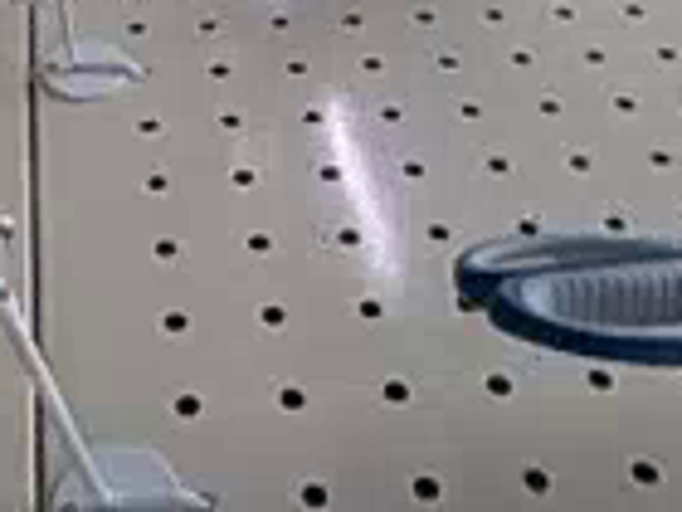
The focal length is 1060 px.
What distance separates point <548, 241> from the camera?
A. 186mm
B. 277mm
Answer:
B. 277mm
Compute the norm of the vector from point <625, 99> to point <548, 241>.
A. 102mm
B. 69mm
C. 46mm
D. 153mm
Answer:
D. 153mm
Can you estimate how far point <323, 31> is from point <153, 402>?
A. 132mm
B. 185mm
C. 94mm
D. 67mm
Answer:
B. 185mm
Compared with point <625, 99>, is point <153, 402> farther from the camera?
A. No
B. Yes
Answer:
A. No
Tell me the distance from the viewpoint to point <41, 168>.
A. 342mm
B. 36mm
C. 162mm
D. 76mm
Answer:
A. 342mm
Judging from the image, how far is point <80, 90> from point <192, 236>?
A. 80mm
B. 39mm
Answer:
A. 80mm
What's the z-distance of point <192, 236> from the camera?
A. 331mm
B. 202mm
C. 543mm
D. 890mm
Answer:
A. 331mm
